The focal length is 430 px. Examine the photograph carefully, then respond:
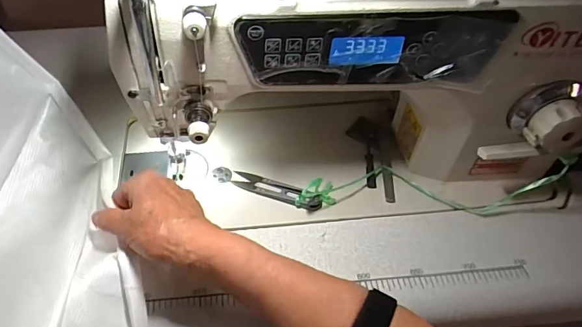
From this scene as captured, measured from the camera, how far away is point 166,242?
0.319 meters

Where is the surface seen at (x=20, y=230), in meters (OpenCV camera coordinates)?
(-0.258, 0.064, 0.391)

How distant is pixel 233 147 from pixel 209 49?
183 millimetres

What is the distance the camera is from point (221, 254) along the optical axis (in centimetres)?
31.7

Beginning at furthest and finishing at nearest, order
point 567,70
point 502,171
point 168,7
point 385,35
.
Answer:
point 502,171 > point 567,70 > point 385,35 > point 168,7

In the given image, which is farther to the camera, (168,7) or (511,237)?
(511,237)

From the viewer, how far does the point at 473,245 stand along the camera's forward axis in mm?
431

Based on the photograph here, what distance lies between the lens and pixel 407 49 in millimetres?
341

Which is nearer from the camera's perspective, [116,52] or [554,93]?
[116,52]

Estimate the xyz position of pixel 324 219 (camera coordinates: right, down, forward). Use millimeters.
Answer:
(32, 56, 441)

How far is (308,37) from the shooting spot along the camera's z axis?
1.055ft

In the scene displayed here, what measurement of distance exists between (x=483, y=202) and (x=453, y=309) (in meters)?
0.112

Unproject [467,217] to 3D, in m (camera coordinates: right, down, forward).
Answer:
(0.170, 0.053, 0.442)

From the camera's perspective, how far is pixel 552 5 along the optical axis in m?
0.327

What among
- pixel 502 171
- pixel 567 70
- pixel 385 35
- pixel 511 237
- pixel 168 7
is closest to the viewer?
pixel 168 7

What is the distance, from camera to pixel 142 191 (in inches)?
13.47

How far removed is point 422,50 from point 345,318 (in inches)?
8.13

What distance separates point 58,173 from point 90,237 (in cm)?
9.6

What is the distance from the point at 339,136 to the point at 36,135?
1.085 ft

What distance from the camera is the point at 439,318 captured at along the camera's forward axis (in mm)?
397

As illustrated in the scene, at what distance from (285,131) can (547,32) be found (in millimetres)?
269

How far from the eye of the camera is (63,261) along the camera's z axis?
34.0 centimetres

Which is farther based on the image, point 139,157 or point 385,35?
point 139,157
